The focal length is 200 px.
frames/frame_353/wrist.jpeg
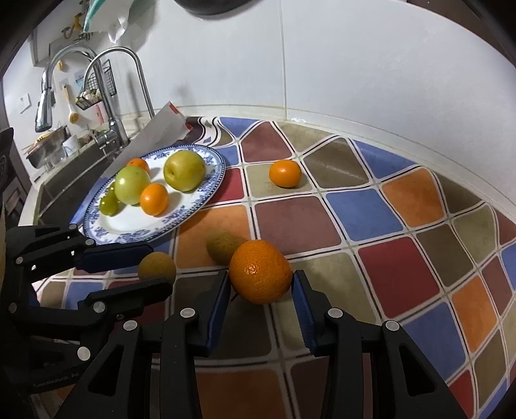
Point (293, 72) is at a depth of 21 centimeters.
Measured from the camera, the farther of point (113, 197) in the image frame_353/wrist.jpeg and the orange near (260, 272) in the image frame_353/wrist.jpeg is point (113, 197) in the image frame_353/wrist.jpeg.
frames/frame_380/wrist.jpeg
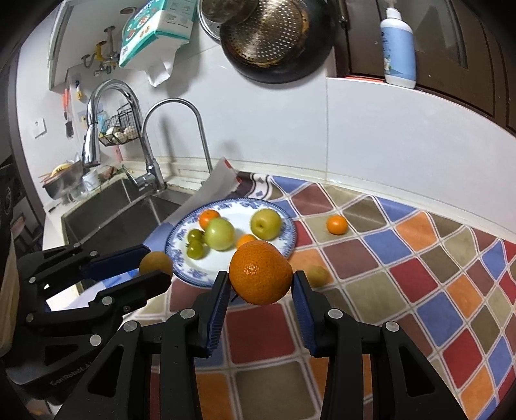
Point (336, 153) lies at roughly 34 centimeters from the camera.
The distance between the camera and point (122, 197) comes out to 61 centimeters.
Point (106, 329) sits 7 centimeters from the camera.
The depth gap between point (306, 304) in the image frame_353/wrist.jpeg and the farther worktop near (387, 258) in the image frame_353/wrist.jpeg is 6 centimeters.
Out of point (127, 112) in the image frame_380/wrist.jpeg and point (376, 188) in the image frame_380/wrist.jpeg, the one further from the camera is point (127, 112) in the image frame_380/wrist.jpeg.
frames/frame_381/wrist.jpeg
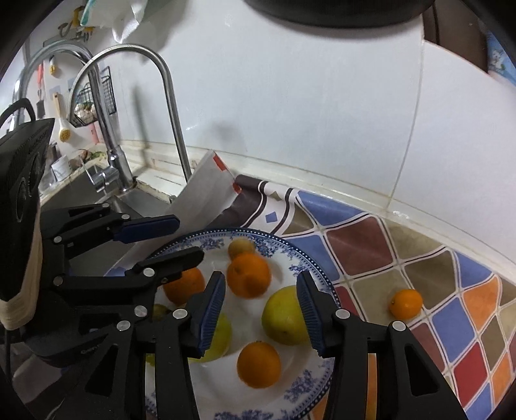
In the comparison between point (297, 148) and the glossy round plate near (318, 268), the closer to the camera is the glossy round plate near (318, 268).
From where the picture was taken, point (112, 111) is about 39 centimeters away.
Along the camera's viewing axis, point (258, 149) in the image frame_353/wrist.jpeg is 28 centimeters out.
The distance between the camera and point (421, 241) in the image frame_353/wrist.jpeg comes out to 15 centimeters.
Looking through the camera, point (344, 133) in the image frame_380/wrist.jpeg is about 31 centimeters away.
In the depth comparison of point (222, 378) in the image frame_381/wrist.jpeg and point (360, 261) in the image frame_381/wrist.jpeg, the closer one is point (222, 378) in the image frame_381/wrist.jpeg.
